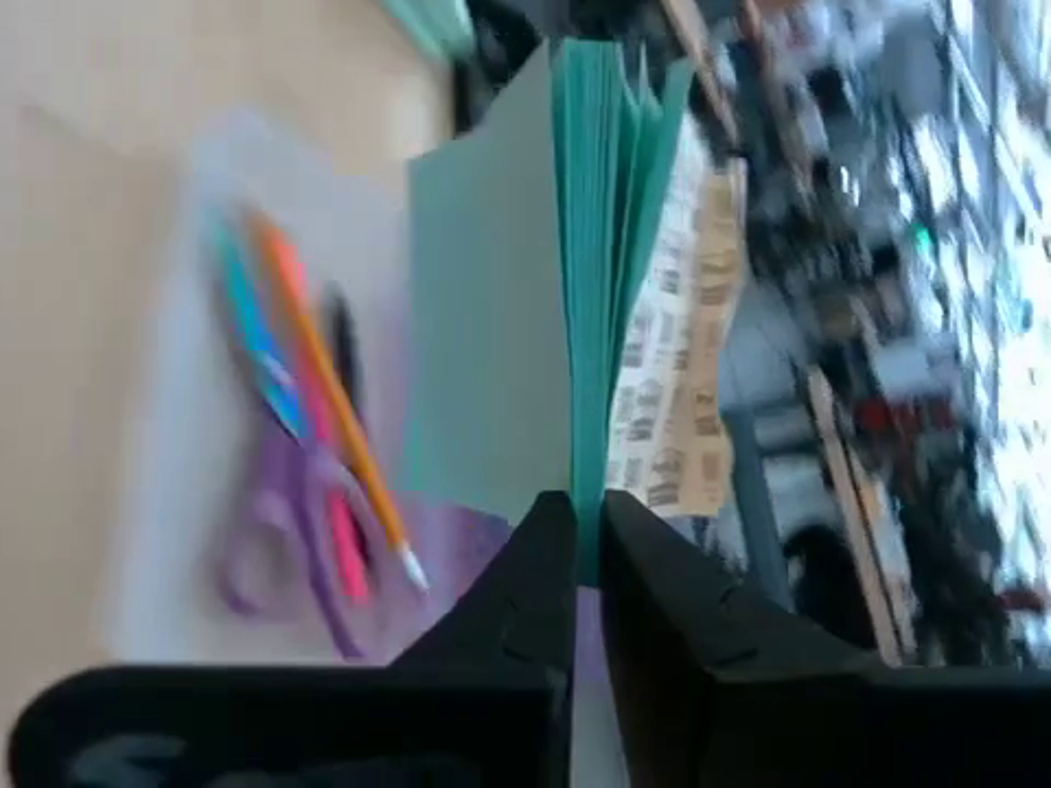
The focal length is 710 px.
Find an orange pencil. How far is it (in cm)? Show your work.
Position in the image: (272, 244)
Endpoints: (257, 210), (393, 547)
Size in pixels = sqrt((393 - 257)^2 + (547 - 210)^2) = 363 px
Real size: about 15.8 cm
Depth = focal length * real size / size in pixels = 710 * 15.8 / 363 = 30.9 cm
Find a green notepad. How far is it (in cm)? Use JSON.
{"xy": [524, 276], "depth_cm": 11.6}
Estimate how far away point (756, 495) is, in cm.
242.2
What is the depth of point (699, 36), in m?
2.65
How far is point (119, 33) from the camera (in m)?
0.28
